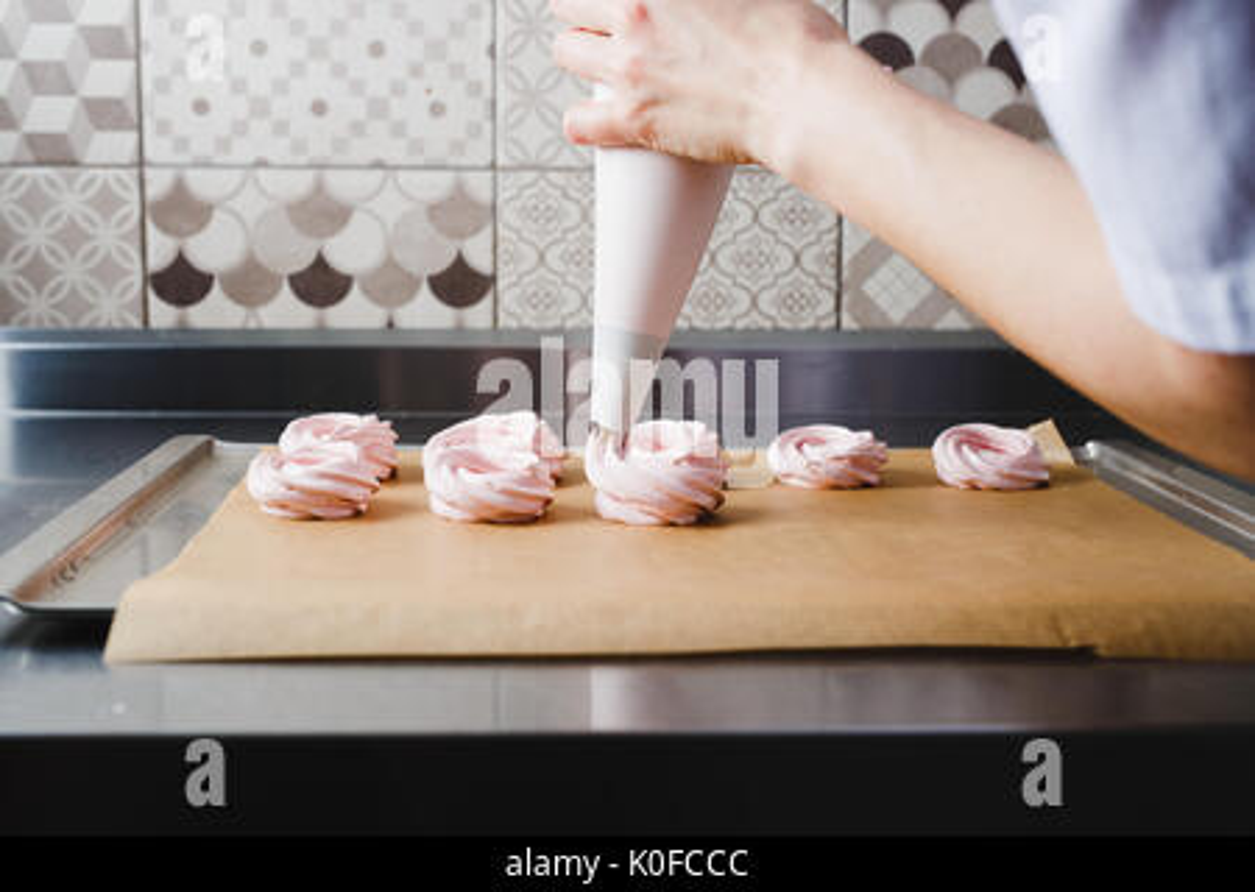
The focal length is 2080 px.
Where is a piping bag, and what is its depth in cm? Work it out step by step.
Location: (645, 268)
Edge pixels: (617, 441), (665, 154)
Apparent span = sqrt((665 - 617)^2 + (441 - 154)^2) = 291 px
Real span: about 11.3 cm
Distance = focal length * real span / apparent span = 2080 * 11.3 / 291 = 80.8 cm
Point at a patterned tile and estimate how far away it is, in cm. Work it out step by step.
Location: (319, 249)
Edge pixels: (149, 246), (492, 252)
Apparent span = sqrt((492 - 149)^2 + (252 - 246)^2) = 343 px
Real span: about 22.3 cm
Distance = focal length * real span / apparent span = 2080 * 22.3 / 343 = 135.2 cm
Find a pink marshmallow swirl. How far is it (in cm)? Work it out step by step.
Location: (659, 475)
Edge pixels: (589, 478), (726, 469)
Apparent span = sqrt((726 - 589)^2 + (478 - 469)^2) = 137 px
Real span: about 6.0 cm
Distance = focal length * real span / apparent span = 2080 * 6.0 / 137 = 91.1 cm
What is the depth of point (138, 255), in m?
1.347
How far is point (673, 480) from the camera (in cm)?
89.8
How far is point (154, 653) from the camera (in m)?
0.751
